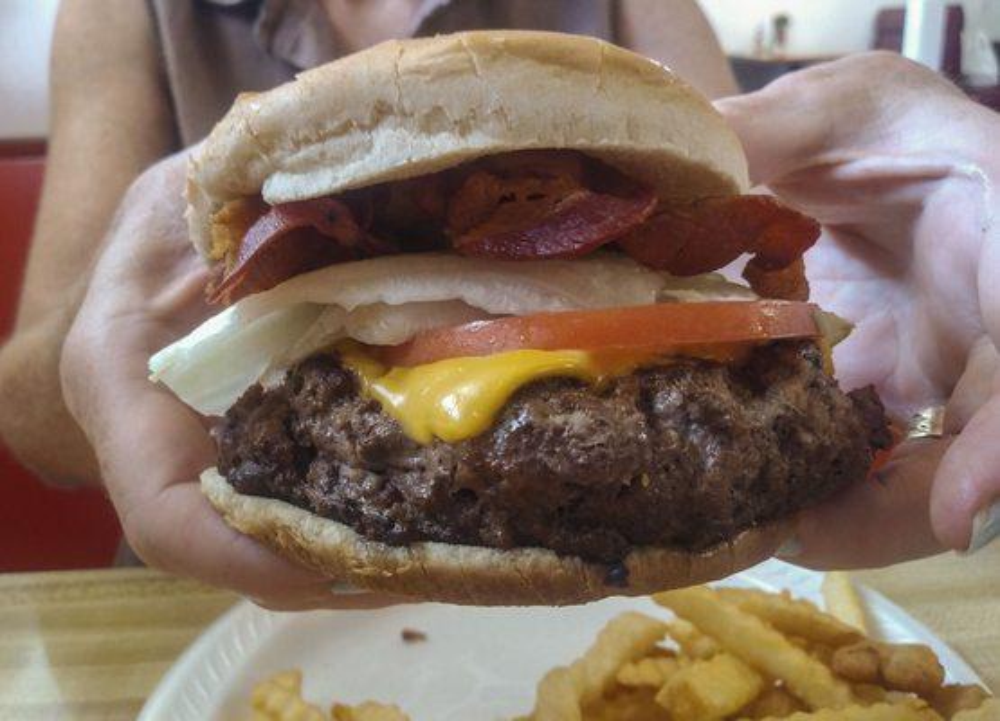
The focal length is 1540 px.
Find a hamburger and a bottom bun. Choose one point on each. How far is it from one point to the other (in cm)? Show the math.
Hamburger: at (507, 328), depth ≈ 26.7 cm
Bottom bun: at (478, 561), depth ≈ 25.8 cm
Gap in the image plane ≈ 4.0 cm
Depth gap = 26.7 − 25.8 = 0.9 cm
Straight-line distance = √(gap in the image plane² + depth gap²) = √(4.0² + 0.9²) = 4.1 cm
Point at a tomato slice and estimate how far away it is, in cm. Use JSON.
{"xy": [617, 330], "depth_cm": 26.5}
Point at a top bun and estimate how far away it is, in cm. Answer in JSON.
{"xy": [463, 118], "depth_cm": 25.8}
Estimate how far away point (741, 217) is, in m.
0.292
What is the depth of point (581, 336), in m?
0.265
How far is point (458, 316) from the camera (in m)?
0.278
